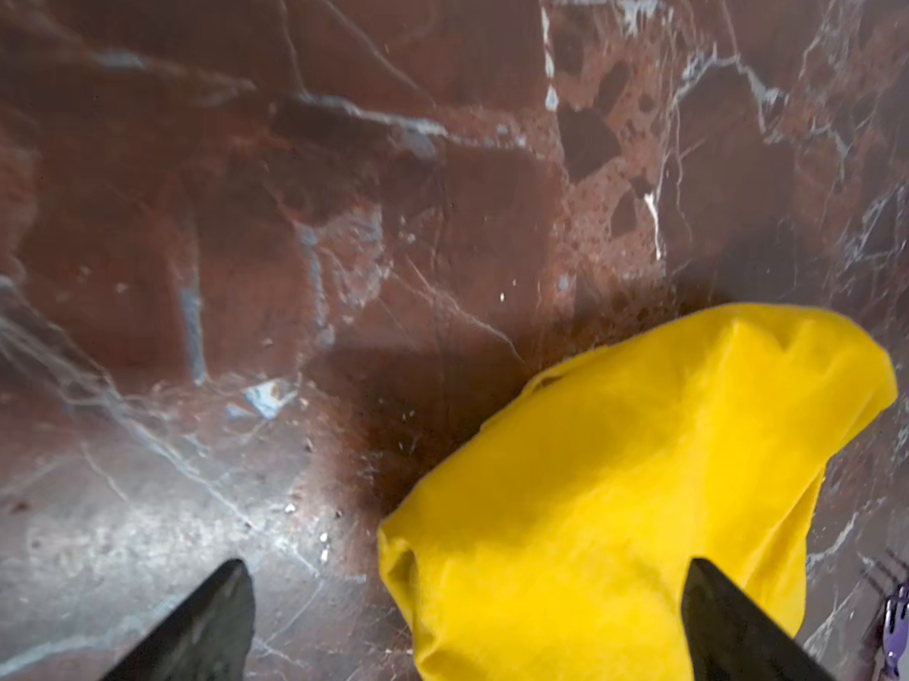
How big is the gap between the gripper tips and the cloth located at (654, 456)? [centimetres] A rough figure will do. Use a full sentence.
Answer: From the fingertips, the distance to the cloth located at (654, 456) comes to 9 centimetres.
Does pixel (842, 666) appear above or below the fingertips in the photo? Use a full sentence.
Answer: In the photo, pixel (842, 666) is below the fingertips.
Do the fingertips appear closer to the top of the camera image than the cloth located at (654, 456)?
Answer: No.
